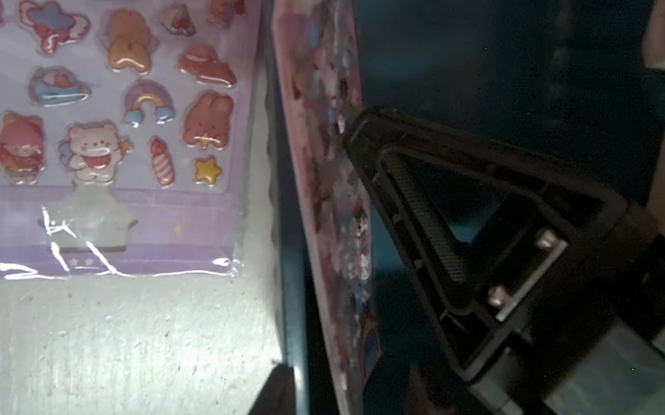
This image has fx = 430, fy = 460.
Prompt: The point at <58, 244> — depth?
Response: About 147 millimeters

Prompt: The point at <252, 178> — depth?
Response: About 162 millimeters

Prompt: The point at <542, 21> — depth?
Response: About 191 millimeters

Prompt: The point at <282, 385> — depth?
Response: About 92 millimeters

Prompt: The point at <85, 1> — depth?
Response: About 126 millimeters

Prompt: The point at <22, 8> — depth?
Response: About 122 millimeters

